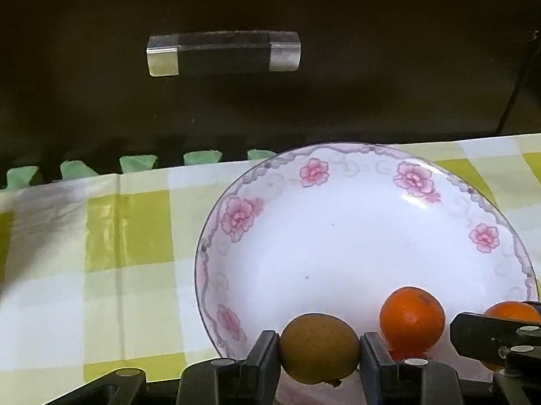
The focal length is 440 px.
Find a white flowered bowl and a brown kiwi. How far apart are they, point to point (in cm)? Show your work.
White flowered bowl: pixel (326, 228), depth ≈ 26.0 cm
Brown kiwi: pixel (317, 344), depth ≈ 14.0 cm
Difference across the image ≈ 4.2 cm
Depth difference = 26.0 - 14.0 = 12.0 cm
Distance = √(difference across the image² + depth difference²) = √(4.2² + 12.0²) = 12.7 cm
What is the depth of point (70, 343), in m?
0.197
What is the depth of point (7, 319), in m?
0.195
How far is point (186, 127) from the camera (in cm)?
27.8
